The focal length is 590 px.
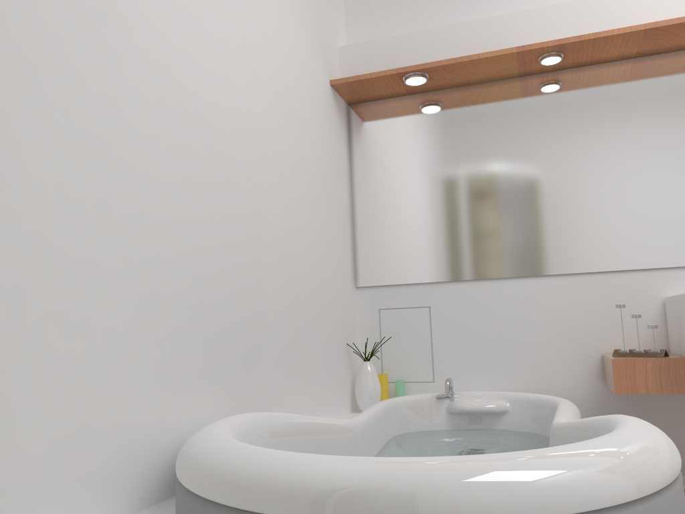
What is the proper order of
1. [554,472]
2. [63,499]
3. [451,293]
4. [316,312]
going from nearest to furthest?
[554,472]
[63,499]
[316,312]
[451,293]

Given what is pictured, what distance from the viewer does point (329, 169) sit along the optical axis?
2538 millimetres

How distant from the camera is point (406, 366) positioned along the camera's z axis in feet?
8.75

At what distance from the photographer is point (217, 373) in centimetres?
155

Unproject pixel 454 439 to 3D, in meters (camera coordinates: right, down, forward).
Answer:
(0.41, 0.67, 2.17)

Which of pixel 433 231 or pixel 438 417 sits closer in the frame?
pixel 438 417

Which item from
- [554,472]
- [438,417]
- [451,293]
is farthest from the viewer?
[451,293]

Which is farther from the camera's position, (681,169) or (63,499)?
(681,169)

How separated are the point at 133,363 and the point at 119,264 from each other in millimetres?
211

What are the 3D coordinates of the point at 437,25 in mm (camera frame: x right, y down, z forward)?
(447, -1088, 2785)

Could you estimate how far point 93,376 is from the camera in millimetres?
1131

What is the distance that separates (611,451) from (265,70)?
1.57 meters

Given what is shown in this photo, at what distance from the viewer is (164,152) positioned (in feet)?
4.60

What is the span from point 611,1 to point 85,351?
2376 mm

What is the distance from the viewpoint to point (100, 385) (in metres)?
1.14

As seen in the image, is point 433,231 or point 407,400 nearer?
point 407,400

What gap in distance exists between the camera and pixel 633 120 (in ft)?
8.07

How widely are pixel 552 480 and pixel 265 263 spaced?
3.99ft

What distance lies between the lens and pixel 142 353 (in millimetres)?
1272

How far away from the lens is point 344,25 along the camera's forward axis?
2.92m

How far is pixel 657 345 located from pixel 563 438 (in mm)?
1081

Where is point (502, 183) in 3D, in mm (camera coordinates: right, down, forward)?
(704, -325, 2606)

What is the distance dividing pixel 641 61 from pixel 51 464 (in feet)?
8.39
